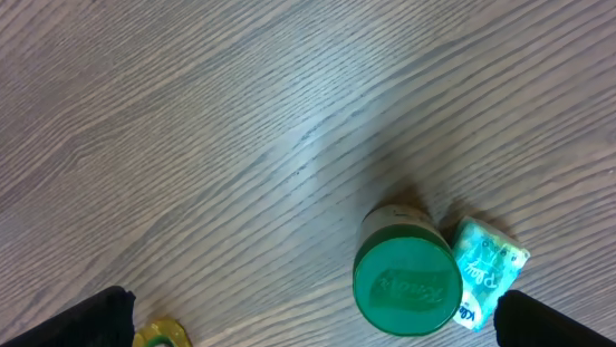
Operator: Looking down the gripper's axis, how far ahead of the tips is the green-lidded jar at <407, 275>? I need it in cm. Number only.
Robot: 9.9
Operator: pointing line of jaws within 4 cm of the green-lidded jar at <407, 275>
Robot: Nope
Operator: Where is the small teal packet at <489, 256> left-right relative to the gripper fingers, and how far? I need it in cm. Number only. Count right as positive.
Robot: 12.0
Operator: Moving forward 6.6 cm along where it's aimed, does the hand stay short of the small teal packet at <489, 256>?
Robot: Yep
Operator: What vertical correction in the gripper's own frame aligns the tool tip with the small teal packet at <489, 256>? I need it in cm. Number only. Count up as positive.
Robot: -9.2
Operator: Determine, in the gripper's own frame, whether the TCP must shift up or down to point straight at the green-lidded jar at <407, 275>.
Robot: down
